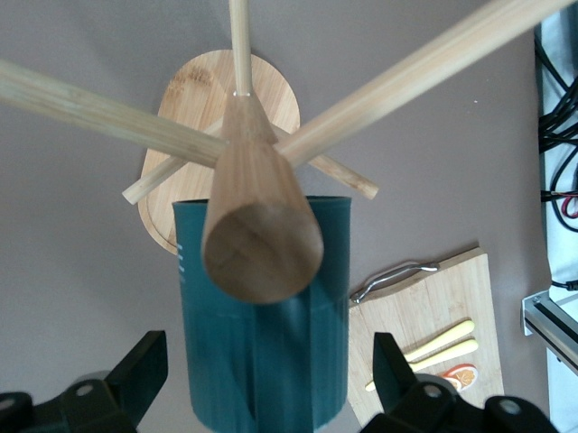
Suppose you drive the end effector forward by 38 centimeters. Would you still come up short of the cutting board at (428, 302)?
No.
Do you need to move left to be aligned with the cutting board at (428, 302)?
No.
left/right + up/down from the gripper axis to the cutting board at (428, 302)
18.9 centimeters to the right / 7.2 centimeters down.
